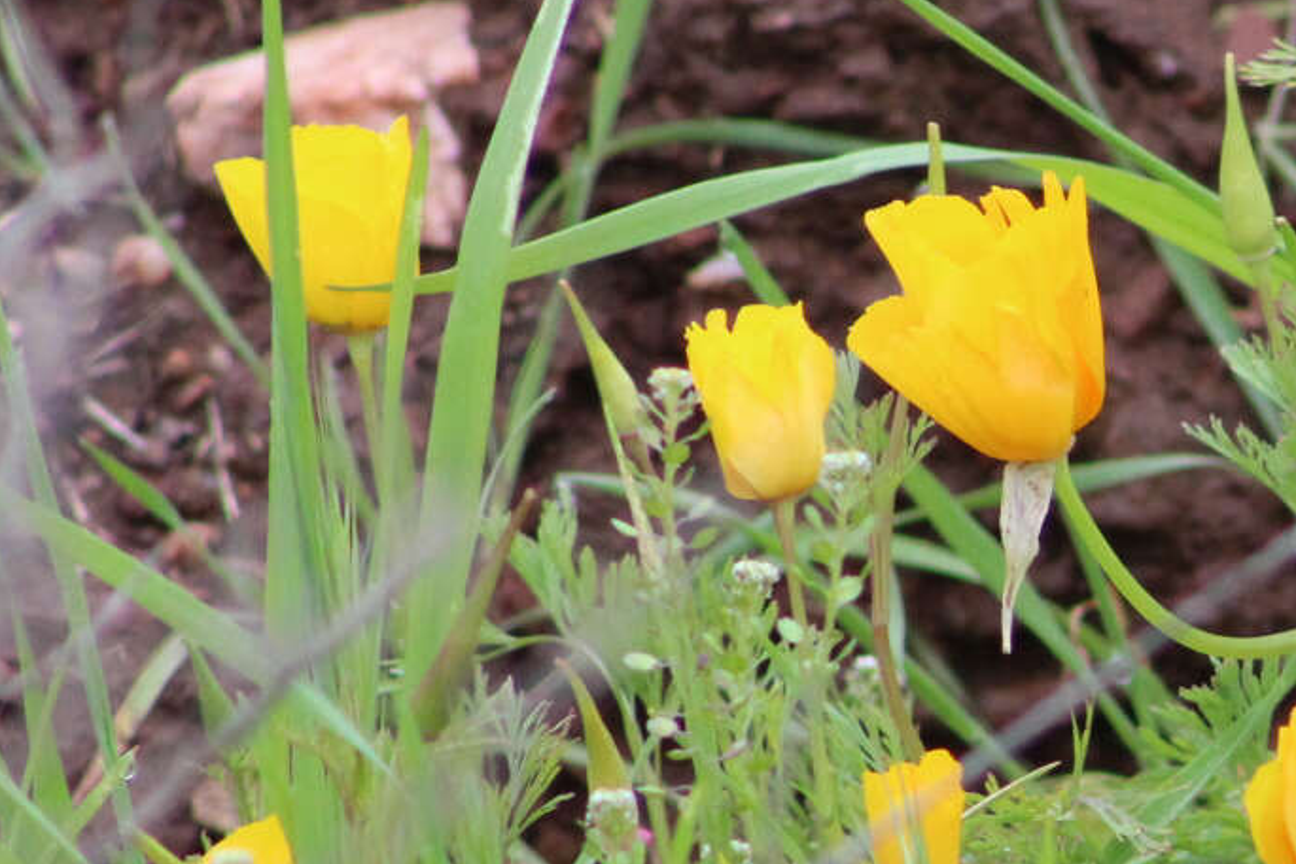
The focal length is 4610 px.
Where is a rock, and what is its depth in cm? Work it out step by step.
Pixel: (345, 99)
Edges: (171, 99), (479, 80)
Size in pixels = sqrt((479 - 171)^2 + (99 - 80)^2) = 309 px
Physical size ≈ 6.8 cm
Depth = focal length * physical size / size in pixels = 4610 * 6.8 / 309 = 101.4 cm
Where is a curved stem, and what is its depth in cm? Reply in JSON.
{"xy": [1170, 617], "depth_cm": 75.9}
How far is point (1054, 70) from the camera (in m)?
1.029
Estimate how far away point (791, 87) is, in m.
1.023
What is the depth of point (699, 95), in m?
1.024
